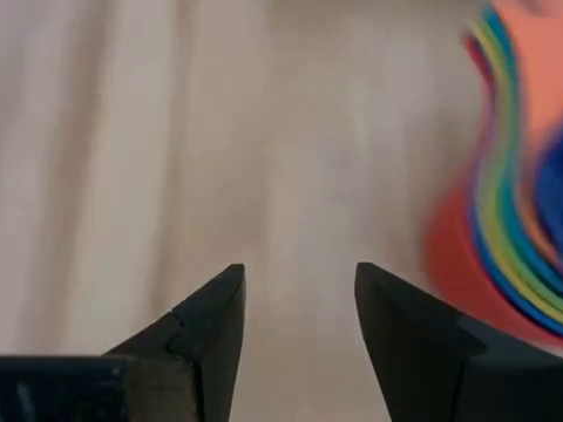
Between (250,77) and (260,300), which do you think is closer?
(260,300)

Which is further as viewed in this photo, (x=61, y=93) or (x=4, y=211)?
(x=61, y=93)

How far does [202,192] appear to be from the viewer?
0.605 ft

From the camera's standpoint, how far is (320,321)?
167 mm

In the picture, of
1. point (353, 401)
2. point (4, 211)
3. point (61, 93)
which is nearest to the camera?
point (353, 401)

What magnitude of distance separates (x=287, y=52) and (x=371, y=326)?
0.166 meters

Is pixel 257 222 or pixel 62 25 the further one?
pixel 62 25

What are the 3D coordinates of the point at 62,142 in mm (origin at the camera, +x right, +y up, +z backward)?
(-114, 36, -192)

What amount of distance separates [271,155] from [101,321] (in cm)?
11.1

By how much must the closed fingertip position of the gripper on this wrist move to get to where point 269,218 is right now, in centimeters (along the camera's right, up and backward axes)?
(-1.1, 1.6, -7.2)

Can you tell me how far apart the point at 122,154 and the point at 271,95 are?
3.28 inches

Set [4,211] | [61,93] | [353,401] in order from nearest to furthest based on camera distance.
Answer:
[353,401], [4,211], [61,93]

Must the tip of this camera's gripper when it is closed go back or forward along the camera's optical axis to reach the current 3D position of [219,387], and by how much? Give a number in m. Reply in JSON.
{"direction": "back", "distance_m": 0.037}

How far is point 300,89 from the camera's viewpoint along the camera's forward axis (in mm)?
204

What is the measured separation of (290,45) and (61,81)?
0.422 ft

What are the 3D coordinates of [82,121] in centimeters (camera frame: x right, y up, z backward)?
(-10.6, 4.8, -19.6)

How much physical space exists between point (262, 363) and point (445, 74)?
6.88 inches

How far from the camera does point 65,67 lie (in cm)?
20.6

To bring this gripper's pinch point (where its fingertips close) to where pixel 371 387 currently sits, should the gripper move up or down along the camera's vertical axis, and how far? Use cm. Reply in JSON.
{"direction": "down", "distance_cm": 5.4}

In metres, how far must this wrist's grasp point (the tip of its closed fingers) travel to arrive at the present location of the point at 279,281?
0.064

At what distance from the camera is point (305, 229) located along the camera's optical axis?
0.590ft

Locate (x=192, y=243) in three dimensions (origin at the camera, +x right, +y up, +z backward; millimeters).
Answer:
(-42, -15, -176)

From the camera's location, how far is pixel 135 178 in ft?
0.610

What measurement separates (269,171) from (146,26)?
4.59 inches

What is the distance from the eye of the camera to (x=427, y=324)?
7.0 cm

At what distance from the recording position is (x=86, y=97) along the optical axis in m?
0.200

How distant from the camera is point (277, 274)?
0.567 ft
